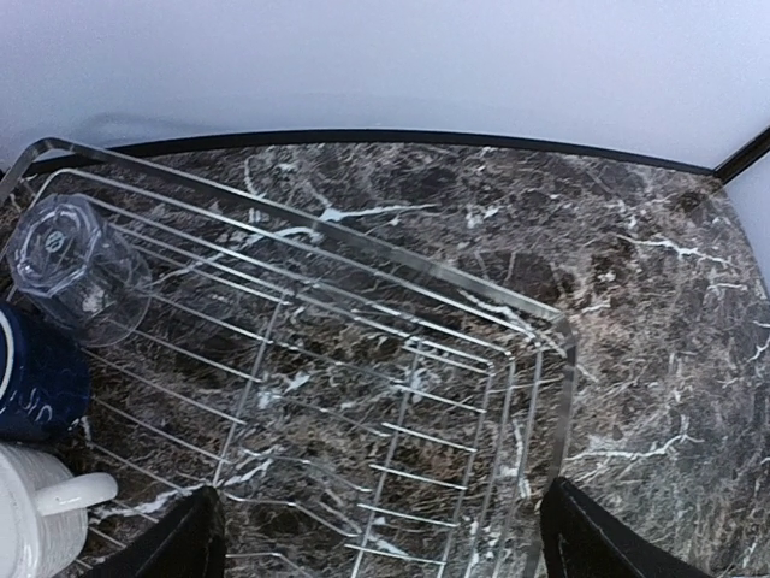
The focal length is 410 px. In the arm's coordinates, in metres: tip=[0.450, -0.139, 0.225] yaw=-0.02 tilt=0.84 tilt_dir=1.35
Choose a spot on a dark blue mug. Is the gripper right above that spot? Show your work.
Dark blue mug: pixel (43, 367)
Where the gripper would land: (320, 474)
Error right in the picture ≈ -0.176 m
Error up in the picture ≈ 0.047 m
Picture right, in the arm's axes = (cos(yaw), sin(yaw)) = (cos(-0.02), sin(-0.02)) = (1.000, -0.020)
Picture up, in the arm's axes = (-sin(yaw), cos(yaw)) = (0.020, 1.000)
Move = error right * picture right + error up * picture up = -0.176 * (1.000, -0.020) + 0.047 * (0.020, 1.000) = (-0.175, 0.051) m
Goal = tip + move = (0.450, -0.139) + (-0.175, 0.051) = (0.275, -0.088) m
Distance to move = sqrt((-0.175)^2 + 0.051^2) = 0.182 m
Lined up (within 0.02 m)? 0.182 >= 0.02, so no
